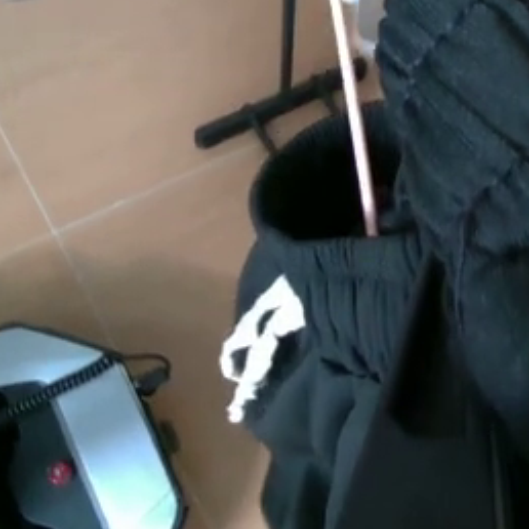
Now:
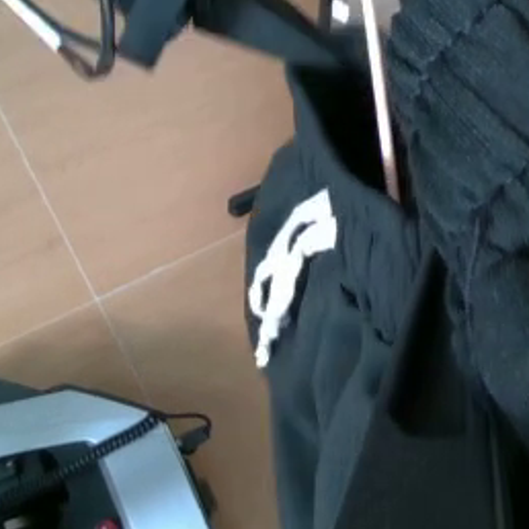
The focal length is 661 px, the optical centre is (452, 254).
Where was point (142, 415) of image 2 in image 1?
[96, 355]
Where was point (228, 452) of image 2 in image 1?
[190, 390]
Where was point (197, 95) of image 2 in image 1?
[162, 16]
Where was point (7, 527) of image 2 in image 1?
out of view
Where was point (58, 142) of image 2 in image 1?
[11, 62]
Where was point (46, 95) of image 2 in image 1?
out of view
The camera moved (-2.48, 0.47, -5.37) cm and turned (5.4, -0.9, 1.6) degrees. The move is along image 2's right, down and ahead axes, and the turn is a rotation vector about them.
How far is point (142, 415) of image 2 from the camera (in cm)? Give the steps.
Same point in image 1: (96, 355)
Lens distortion: small
Corrected for the turn = (96, 355) rotated by (-5.4, 0.9, -1.6) degrees = (106, 429)
Shift in x = 106 - 142 = -36 px
Pixels from centre = 106 - 452 = -346 px
Depth = (focal length * move right - pixels from centre * move ahead) / shift = (661 * (-2.48) - (-346) * (-5.37)) / (-36) = (-1639.28 - 1858.02) / (-36) = -3497.3 / (-36) = 97.1 cm
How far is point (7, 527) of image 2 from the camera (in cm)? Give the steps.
Same point in image 1: out of view, so can't triangulate
Estimated depth ~ 90.5 cm
